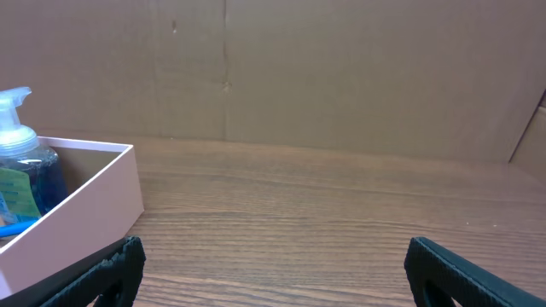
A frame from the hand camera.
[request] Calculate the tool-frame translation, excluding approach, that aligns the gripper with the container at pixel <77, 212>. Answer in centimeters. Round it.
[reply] Go 18 cm to the left and 9 cm down.
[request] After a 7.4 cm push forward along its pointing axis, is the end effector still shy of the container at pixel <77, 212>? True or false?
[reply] True.
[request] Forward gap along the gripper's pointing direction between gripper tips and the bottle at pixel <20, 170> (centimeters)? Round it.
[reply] 19 cm ahead.
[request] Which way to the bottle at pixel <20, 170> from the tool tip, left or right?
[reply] Should be left.
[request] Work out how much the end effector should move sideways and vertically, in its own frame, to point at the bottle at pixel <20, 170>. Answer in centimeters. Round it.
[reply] The in-plane displacement from the gripper axis to the bottle at pixel <20, 170> amounts to 27 cm to the left and 7 cm down.
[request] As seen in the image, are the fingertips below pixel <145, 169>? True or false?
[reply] True.
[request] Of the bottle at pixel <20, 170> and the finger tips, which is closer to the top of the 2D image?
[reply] The bottle at pixel <20, 170> is nearer the top of the 2D image than the finger tips.
